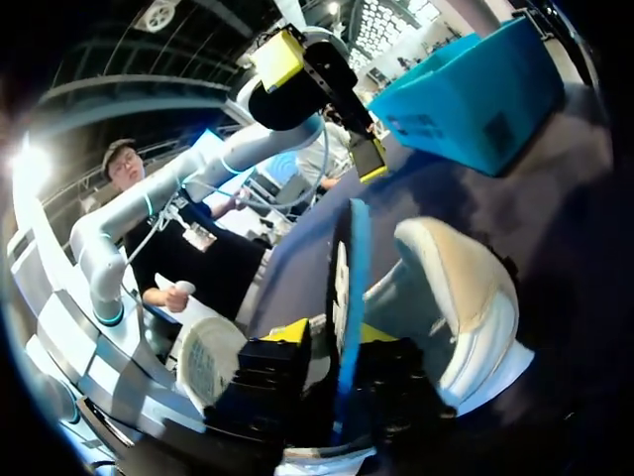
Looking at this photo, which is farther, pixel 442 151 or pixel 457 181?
pixel 442 151

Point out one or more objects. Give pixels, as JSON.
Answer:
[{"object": "shoe", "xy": [466, 298]}, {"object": "insole", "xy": [349, 279]}]

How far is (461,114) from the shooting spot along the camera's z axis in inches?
6.19

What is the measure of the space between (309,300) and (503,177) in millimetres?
364

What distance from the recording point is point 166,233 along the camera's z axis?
2.027 feet

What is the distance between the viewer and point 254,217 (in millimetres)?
4105

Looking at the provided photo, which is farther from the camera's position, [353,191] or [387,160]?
[353,191]

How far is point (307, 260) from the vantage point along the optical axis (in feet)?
1.691

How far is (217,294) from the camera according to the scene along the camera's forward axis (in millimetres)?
717

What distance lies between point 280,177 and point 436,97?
127.62 inches

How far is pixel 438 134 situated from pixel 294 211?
2.538 m

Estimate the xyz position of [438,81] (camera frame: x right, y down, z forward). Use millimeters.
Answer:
(106, -160, 139)

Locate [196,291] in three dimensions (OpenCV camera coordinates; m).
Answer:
(-0.520, 0.183, 0.673)

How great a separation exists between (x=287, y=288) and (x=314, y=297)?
0.522ft

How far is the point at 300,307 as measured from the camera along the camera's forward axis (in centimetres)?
38.5

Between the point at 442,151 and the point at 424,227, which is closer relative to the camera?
the point at 424,227

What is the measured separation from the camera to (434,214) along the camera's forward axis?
24.9 centimetres

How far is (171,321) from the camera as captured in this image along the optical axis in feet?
6.685
